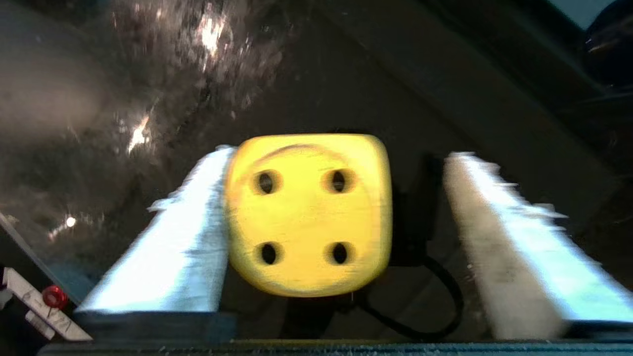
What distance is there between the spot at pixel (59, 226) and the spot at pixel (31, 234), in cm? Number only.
1.3
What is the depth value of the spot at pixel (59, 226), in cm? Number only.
14.4
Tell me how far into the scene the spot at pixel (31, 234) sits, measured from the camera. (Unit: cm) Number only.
14.5
